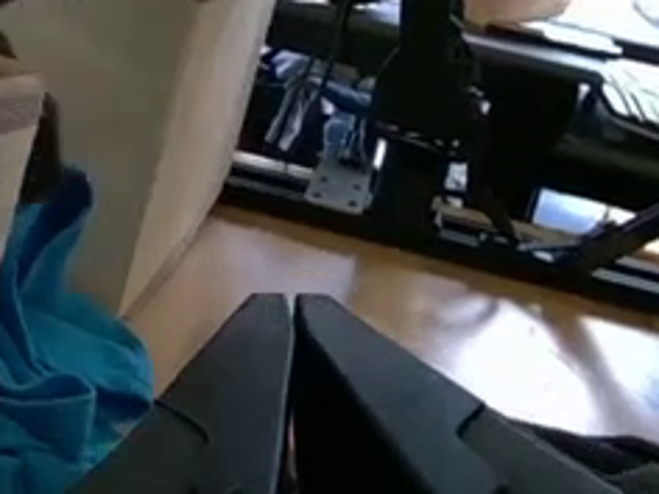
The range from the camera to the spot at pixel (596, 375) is 67.0 centimetres.
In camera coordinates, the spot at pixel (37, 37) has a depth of 46.7 centimetres.
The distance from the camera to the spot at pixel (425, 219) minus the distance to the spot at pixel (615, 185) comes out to -33.4 centimetres.
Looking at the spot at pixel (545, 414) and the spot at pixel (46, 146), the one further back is the spot at pixel (545, 414).
